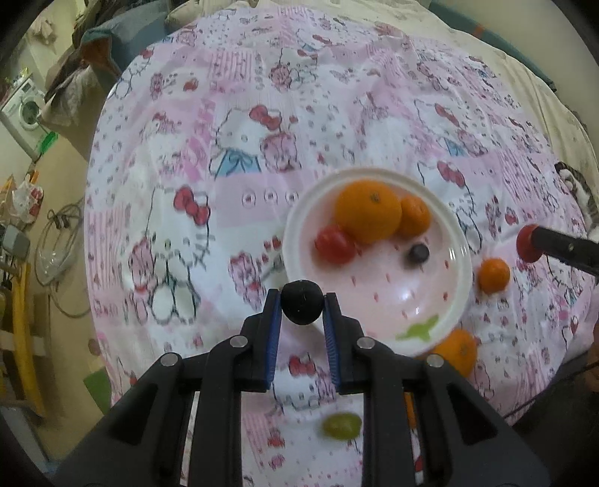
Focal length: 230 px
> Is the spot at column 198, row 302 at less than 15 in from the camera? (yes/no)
Yes
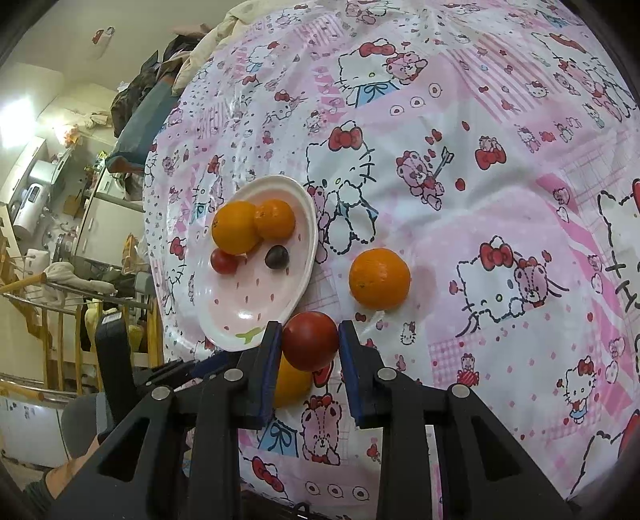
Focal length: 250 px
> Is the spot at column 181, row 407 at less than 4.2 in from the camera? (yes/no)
Yes
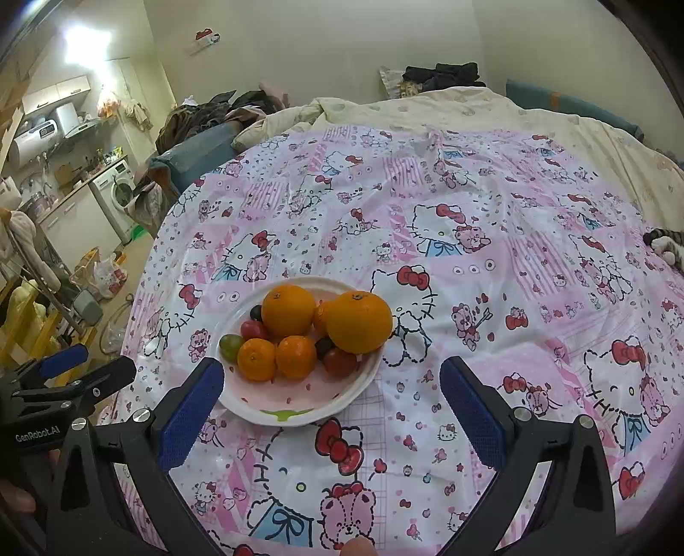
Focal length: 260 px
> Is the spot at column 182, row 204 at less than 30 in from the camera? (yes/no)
Yes
